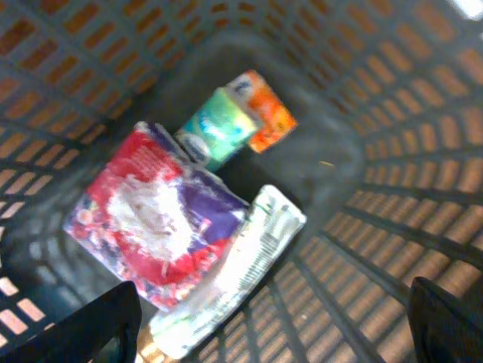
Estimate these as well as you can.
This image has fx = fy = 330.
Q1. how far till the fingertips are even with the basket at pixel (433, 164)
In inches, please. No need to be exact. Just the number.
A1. 6

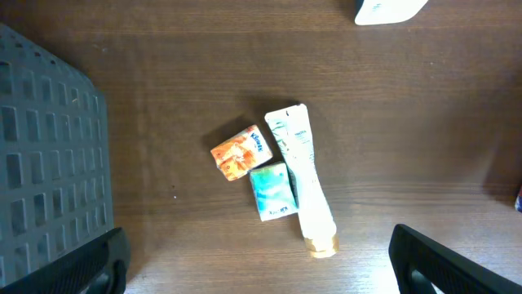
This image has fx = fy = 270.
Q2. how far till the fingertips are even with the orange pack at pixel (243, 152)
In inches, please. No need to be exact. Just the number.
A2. 10

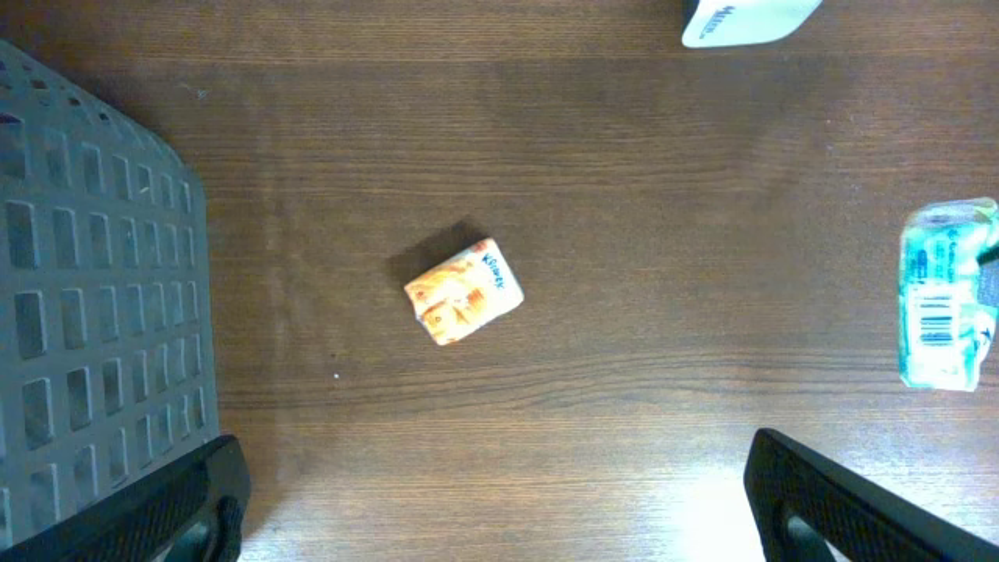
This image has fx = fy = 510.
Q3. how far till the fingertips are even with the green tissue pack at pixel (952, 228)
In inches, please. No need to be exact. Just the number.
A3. 5

